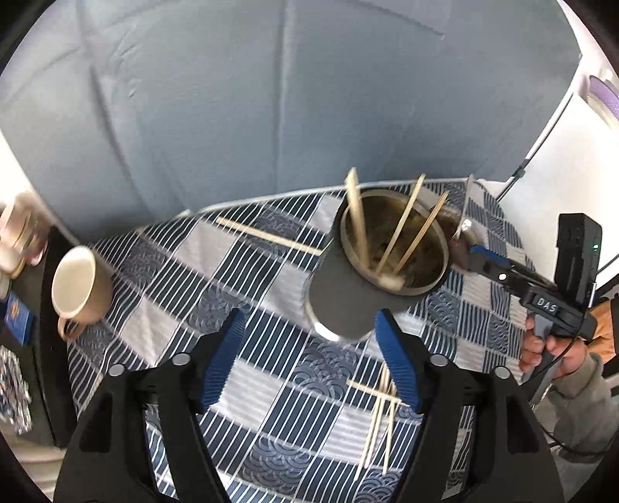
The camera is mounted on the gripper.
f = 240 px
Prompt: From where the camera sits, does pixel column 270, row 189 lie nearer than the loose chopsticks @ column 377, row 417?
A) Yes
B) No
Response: B

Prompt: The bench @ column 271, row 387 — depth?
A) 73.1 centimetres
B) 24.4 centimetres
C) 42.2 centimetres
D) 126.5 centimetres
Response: B

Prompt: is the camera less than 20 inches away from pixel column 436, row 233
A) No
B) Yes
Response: B

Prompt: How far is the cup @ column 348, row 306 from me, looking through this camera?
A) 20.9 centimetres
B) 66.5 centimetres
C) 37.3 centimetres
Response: A

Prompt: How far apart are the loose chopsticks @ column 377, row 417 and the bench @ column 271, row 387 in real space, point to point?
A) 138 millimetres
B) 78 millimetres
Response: A

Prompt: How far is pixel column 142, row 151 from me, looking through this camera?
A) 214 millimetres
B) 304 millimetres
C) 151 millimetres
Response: A

